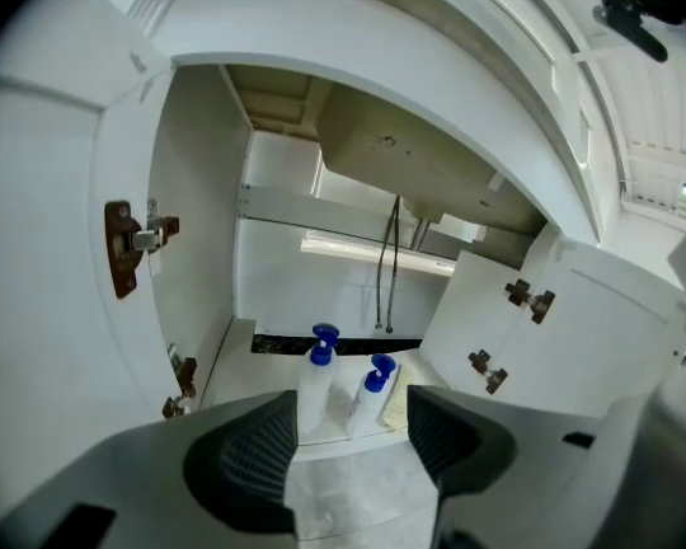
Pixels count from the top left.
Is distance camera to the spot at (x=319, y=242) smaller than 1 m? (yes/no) yes
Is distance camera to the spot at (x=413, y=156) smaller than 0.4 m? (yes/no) yes
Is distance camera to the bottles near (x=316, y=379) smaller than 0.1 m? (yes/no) no
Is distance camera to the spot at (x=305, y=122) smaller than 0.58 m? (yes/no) yes
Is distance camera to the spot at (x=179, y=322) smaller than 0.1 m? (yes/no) no
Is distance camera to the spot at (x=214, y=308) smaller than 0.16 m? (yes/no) no
